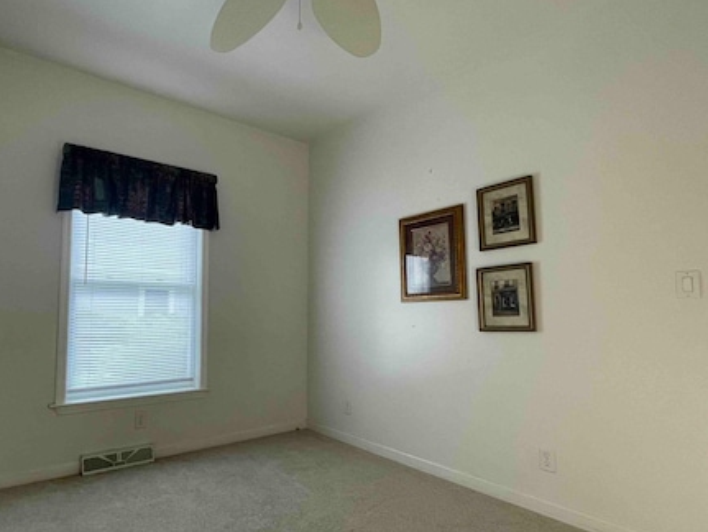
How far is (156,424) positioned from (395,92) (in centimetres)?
304

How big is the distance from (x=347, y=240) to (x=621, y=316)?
2.07m

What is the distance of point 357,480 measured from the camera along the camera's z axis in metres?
2.78

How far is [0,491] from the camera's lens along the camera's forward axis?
7.50ft

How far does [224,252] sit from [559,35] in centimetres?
266

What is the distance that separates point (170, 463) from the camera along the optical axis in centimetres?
290

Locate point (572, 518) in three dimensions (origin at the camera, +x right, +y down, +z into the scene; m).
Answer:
(1.11, 1.31, 2.35)

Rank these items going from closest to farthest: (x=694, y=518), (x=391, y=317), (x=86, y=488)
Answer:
1. (x=694, y=518)
2. (x=86, y=488)
3. (x=391, y=317)

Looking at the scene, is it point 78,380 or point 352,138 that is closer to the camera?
point 78,380

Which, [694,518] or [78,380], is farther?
[78,380]

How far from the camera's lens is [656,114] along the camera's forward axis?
7.49 feet

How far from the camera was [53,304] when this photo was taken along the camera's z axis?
2622mm

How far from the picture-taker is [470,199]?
117 inches

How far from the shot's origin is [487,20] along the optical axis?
8.34 ft

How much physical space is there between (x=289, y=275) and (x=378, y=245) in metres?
0.95

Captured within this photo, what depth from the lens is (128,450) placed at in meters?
2.82

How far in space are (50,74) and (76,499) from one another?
2.71 meters

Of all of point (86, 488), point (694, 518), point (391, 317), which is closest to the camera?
point (694, 518)

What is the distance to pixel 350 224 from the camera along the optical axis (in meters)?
3.77

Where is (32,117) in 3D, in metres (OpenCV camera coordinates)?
(-2.11, -0.97, 2.64)

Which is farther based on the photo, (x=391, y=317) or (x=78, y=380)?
(x=391, y=317)

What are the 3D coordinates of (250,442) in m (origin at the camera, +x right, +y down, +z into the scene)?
(-0.88, 1.48, 3.47)

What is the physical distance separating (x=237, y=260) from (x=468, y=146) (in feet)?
6.53
